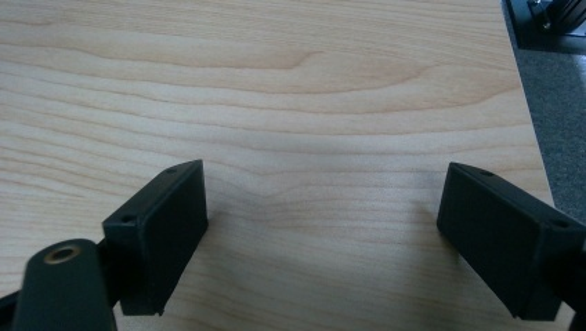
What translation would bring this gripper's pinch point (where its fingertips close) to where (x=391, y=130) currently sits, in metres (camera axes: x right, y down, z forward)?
(0.032, -0.021, 0.012)

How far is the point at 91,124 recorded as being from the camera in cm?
12.5

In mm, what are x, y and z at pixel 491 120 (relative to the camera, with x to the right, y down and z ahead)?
(84, -19, 126)

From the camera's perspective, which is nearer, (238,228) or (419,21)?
(238,228)

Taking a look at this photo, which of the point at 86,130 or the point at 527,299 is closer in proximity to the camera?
the point at 527,299

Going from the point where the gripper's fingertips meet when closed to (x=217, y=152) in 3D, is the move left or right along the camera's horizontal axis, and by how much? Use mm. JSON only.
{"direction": "left", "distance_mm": 38}

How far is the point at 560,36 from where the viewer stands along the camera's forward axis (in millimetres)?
1095

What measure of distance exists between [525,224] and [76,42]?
193 mm

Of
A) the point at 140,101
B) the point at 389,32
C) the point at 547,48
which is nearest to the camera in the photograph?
the point at 140,101

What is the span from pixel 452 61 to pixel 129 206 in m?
0.147

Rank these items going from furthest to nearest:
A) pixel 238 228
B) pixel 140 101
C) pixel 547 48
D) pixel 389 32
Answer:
1. pixel 547 48
2. pixel 389 32
3. pixel 140 101
4. pixel 238 228

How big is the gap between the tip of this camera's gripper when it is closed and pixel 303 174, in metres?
0.006

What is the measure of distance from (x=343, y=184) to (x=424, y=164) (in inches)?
1.32

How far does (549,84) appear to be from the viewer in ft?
3.255

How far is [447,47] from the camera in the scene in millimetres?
146

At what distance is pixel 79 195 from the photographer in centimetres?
11.1

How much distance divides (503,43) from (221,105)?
0.141 metres

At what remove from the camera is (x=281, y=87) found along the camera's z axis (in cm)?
13.4

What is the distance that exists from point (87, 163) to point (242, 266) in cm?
7.4

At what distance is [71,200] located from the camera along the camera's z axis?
11.0 cm

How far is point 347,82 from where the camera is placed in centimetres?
13.6

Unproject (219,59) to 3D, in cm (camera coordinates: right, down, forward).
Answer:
(-3.5, -5.0, 14.2)

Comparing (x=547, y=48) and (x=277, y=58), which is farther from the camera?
(x=547, y=48)

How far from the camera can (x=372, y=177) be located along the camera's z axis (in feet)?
0.376

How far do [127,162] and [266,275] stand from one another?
7.0 cm

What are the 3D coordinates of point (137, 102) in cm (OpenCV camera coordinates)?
(-6.7, -2.7, 13.0)

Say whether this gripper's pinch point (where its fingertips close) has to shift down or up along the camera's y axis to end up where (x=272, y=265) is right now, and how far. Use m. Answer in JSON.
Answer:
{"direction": "down", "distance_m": 0.027}
